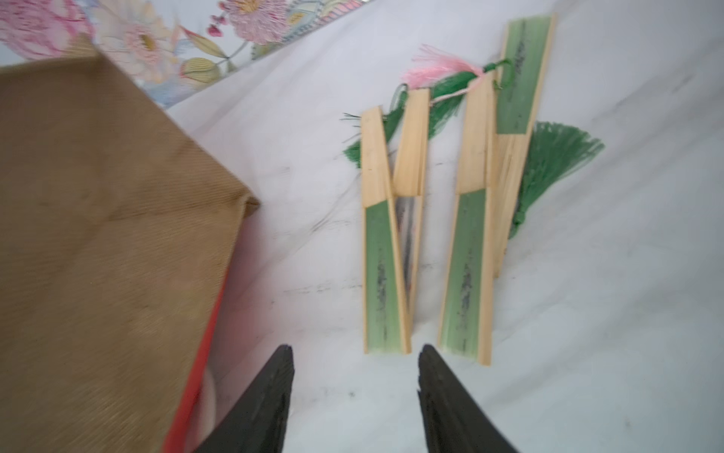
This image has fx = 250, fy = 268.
Operator: How far should I advance the hand so its fingertips are level with the pink tassel at (446, 65)?
Robot: 229 mm
Operator: Move the jaws to point at the pink tassel at (446, 65): how far each way?
Robot: Right: 90 mm, then up: 102 mm
